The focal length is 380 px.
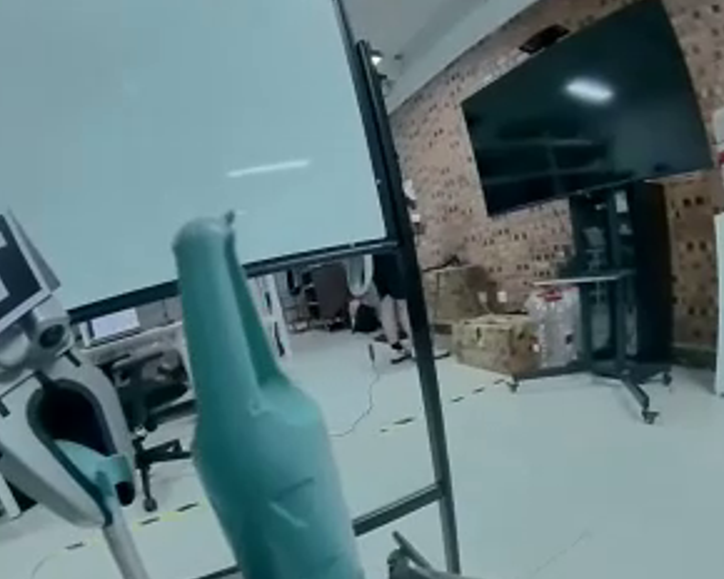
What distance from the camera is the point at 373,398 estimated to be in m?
2.24

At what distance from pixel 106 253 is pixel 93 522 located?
0.35 meters

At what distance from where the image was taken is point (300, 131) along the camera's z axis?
0.52 m

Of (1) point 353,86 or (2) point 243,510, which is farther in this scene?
(1) point 353,86

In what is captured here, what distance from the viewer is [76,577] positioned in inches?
35.44

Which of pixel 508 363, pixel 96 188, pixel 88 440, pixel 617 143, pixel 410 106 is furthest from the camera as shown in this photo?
pixel 410 106

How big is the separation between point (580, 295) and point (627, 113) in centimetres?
91.3

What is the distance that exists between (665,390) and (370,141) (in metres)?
1.84

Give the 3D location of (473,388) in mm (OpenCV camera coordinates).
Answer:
(644, 548, 2063)

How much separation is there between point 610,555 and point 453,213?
2.92 metres

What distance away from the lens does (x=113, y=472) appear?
187 millimetres

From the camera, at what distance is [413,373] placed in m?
2.62

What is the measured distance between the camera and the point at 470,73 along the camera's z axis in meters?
2.78

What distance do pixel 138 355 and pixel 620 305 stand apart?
235.7 cm

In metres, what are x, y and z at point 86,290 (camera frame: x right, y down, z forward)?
(-0.334, -0.014, 0.405)

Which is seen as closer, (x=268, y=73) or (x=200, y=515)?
(x=268, y=73)

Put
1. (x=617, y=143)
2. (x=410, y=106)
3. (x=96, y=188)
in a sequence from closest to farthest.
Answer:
(x=96, y=188)
(x=617, y=143)
(x=410, y=106)

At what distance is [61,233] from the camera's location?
15.54 inches

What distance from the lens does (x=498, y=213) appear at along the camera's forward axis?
2.03m

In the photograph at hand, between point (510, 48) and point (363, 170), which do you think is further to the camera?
point (510, 48)

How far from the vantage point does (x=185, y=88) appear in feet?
1.51

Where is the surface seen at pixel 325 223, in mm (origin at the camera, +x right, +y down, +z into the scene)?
(-50, -93, 532)

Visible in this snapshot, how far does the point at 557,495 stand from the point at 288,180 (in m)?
1.14
